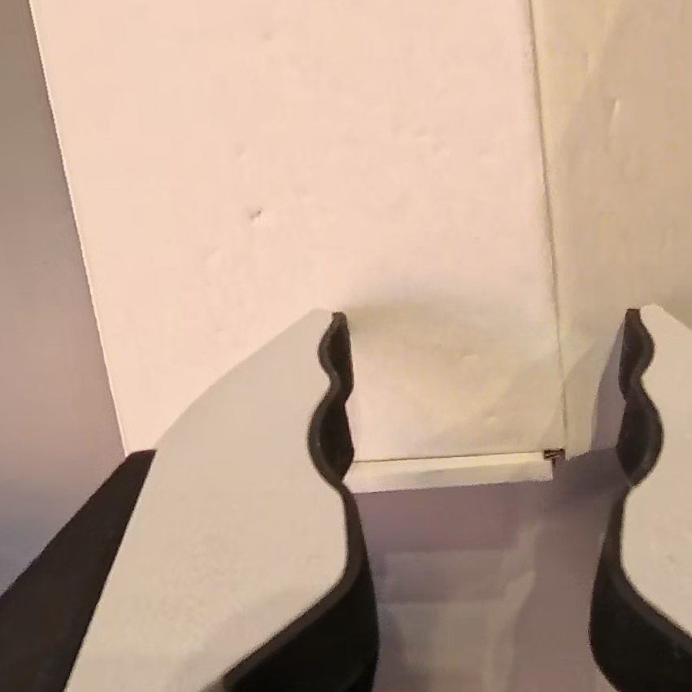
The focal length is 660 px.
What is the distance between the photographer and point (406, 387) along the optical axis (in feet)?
0.470

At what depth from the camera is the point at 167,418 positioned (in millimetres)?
165

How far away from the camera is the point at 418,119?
5.21 inches

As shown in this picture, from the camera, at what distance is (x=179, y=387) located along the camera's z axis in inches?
6.38

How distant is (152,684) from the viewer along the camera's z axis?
0.066 meters

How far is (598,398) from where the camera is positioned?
0.134m
